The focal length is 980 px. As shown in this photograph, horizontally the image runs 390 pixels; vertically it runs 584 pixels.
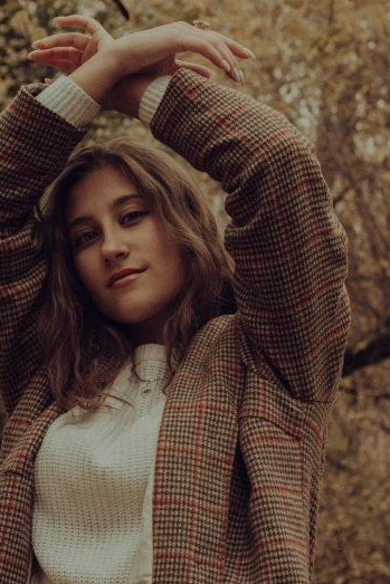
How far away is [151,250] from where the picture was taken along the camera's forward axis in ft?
5.57

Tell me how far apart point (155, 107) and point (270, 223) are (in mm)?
291

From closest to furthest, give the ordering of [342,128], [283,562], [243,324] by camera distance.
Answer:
[283,562] → [243,324] → [342,128]

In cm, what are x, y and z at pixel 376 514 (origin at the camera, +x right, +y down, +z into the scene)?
(85, 104, 461)

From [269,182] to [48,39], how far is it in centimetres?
54

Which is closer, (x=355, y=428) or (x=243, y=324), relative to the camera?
(x=243, y=324)

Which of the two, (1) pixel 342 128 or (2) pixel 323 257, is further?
(1) pixel 342 128

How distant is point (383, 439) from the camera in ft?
17.4

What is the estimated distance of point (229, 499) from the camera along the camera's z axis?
4.70 ft

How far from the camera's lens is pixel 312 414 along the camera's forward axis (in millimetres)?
1558

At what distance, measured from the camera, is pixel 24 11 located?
2.96 metres

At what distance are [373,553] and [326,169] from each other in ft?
5.94

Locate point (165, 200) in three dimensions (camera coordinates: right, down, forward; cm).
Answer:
(-5, -16, 174)

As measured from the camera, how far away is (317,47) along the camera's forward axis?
3.08 metres

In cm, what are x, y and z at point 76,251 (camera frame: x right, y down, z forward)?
(-21, -7, 175)

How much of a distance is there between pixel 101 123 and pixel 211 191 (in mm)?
658

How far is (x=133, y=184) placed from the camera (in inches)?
68.9

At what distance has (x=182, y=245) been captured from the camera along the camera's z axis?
5.70 feet

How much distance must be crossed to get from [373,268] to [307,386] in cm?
311

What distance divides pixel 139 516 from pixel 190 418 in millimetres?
164

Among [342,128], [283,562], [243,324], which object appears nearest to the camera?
[283,562]

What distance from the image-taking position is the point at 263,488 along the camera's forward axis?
1.39 metres

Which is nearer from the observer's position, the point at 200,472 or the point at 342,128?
the point at 200,472
